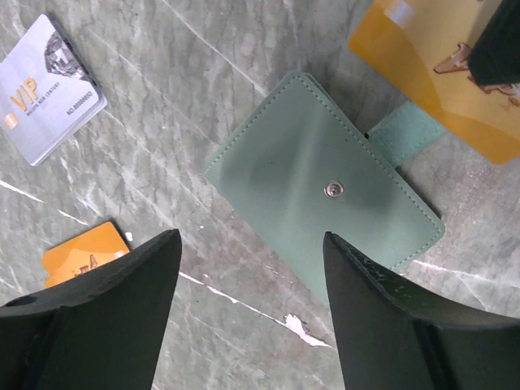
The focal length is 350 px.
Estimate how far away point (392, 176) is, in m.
0.158
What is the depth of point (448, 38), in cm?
13.1
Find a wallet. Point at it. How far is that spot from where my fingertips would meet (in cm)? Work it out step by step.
Where the fingertips would meet: at (251, 238), depth ~ 14.9 cm
Wallet: at (311, 179), depth ~ 16.8 cm
Forward = object depth - fingertip depth = 16.8 - 14.9 = 1.9 cm
Right of the fingertips ~ 2.8 cm
Down from the fingertips ~ -2.6 cm
Distance = sqrt(forward**2 + right**2 + down**2) = sqrt(1.9**2 + 2.8**2 + (-2.6)**2) = 4.3 cm
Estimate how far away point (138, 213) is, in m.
0.232
